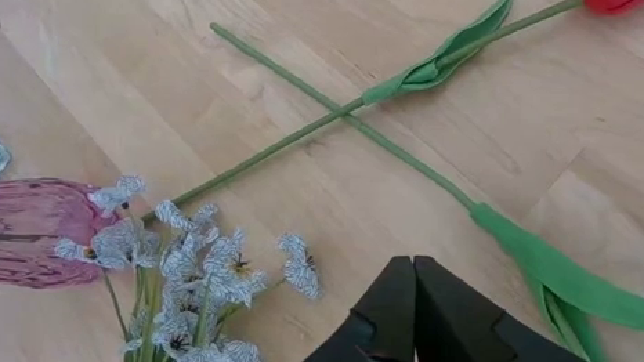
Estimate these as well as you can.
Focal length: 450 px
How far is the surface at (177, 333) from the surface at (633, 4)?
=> approx. 10.1 inches
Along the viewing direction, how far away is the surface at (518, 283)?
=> approx. 7.8 inches
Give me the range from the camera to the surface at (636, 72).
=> approx. 7.5 inches
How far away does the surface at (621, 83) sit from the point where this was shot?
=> approx. 7.6 inches
